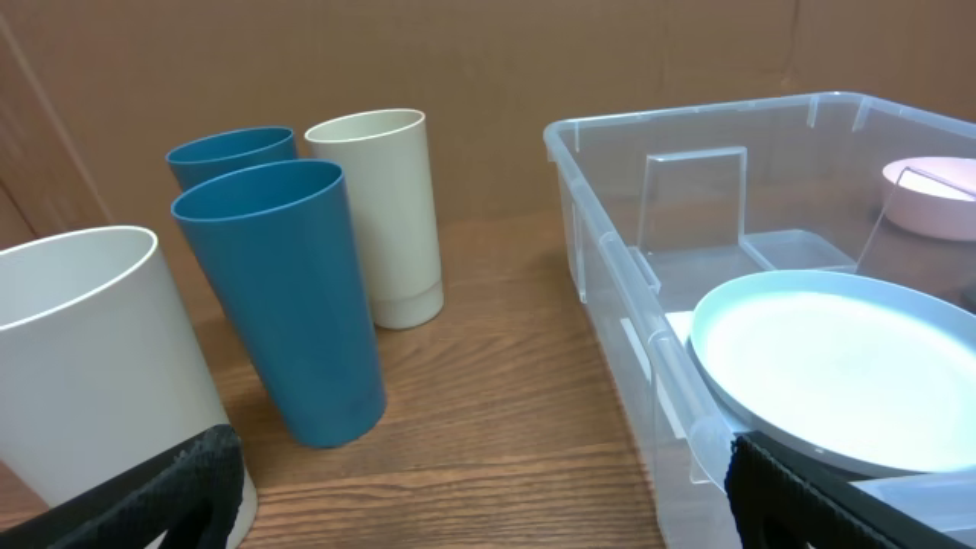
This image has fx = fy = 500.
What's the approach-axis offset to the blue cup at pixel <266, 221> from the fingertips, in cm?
14.9 cm
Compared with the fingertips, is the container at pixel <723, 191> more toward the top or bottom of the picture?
Top
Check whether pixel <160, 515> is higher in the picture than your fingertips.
No
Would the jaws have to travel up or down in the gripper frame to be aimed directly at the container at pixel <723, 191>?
Down
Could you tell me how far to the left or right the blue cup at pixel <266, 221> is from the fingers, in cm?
Left by 10.5 cm
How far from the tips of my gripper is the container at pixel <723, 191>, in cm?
42.6 cm
